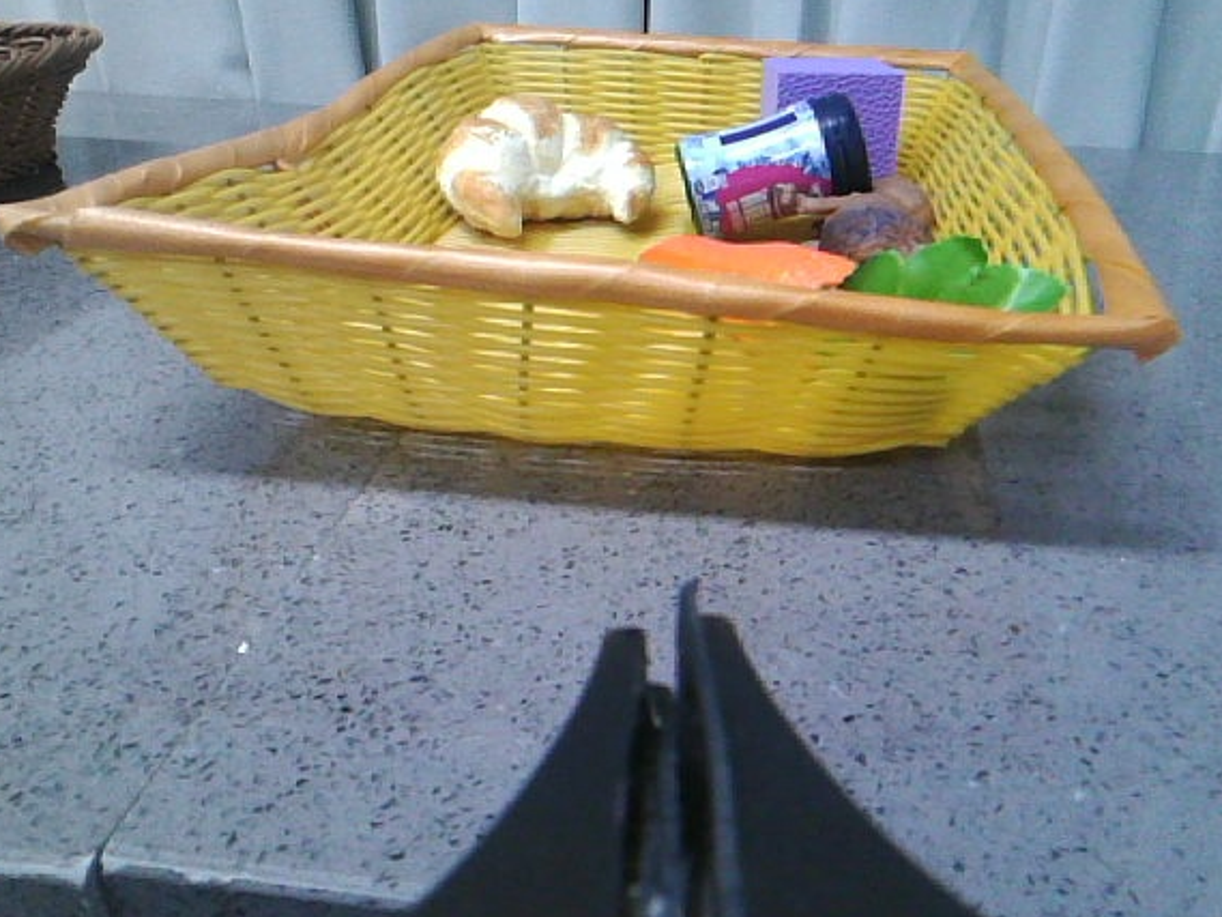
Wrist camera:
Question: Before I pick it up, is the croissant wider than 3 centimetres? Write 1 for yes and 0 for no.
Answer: 1

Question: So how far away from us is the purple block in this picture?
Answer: 48.9 centimetres

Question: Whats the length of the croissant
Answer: 9.3 centimetres

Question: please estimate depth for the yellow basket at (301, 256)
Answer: 25.3 centimetres

